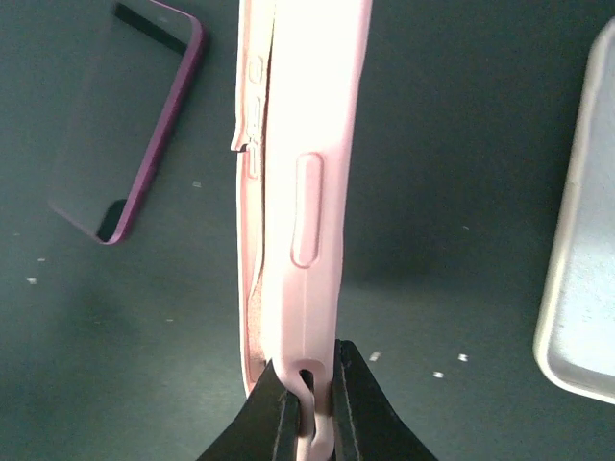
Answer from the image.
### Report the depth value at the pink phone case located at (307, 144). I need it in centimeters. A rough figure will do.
Its depth is about 5 cm.

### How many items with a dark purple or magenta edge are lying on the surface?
Just one

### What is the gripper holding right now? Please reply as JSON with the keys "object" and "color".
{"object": "phone case", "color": "light pink"}

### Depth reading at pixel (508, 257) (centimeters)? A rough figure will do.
Depth: 16 cm.

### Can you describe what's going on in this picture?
A black gripper at the bottom is holding a light pink phone case upright above a dark, speckled surface. A flat rectangular item with a purple-magenta edge lies at the upper left, and a pale, rounded-corner item with a cream rim is partly visible at the right.

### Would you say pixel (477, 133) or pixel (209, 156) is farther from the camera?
Pixel (209, 156) lies farther out.

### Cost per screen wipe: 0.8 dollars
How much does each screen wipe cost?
0.8 dollars

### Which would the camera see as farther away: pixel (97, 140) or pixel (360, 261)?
The farther one is pixel (97, 140).

